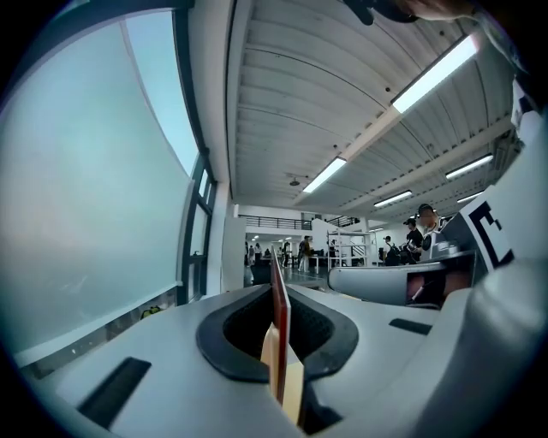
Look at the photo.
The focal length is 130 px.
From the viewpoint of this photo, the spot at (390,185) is 2.6 metres away.
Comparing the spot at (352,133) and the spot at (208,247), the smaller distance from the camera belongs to the spot at (352,133).
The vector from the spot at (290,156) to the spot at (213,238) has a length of 2.0 metres.
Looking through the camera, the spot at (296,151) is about 2.1 metres away.
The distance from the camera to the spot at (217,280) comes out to 2.0 metres.
